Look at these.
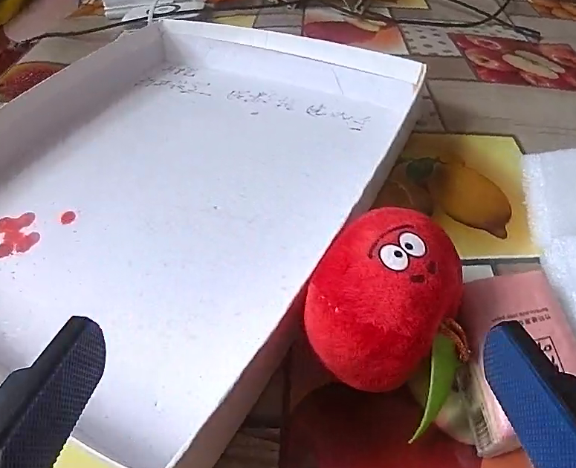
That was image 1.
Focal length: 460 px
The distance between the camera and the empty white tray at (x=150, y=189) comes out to 26 cm.
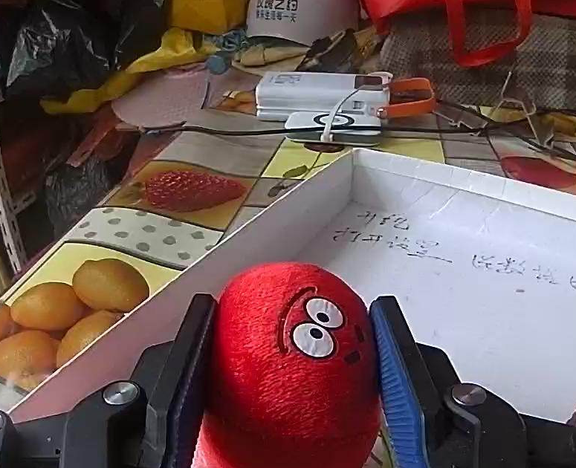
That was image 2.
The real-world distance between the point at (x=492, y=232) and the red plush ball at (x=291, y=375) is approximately 24 cm.
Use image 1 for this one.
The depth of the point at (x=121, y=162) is 28 cm.
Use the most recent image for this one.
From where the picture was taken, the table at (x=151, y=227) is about 30 cm away.
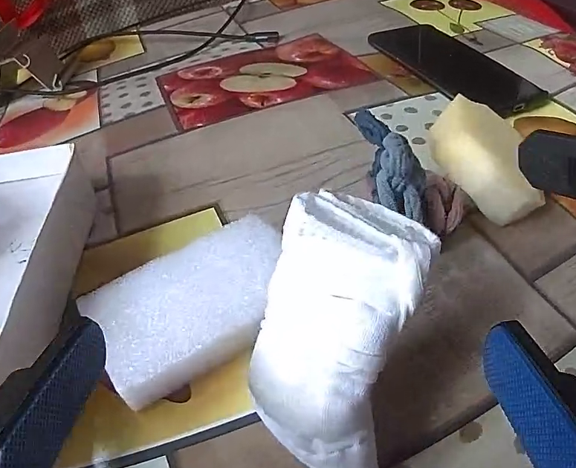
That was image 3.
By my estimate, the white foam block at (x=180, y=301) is 17 cm from the camera.
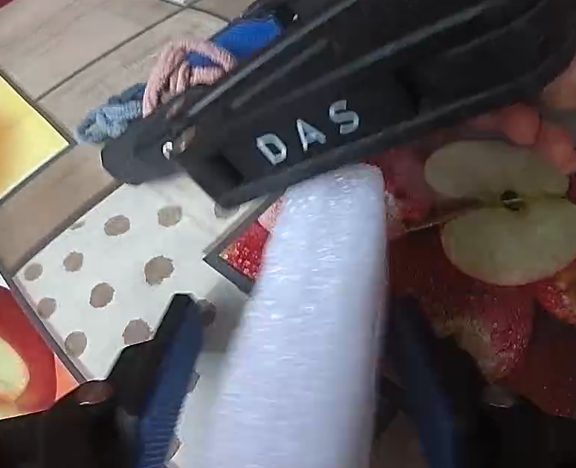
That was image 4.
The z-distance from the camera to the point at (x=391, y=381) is 12 cm.
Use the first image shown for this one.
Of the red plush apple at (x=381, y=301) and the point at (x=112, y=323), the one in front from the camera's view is the red plush apple at (x=381, y=301).
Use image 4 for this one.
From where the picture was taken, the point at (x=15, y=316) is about 13 cm away.
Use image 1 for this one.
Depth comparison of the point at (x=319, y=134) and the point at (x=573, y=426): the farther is the point at (x=319, y=134).
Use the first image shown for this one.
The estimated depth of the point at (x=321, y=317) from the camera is 15 cm.
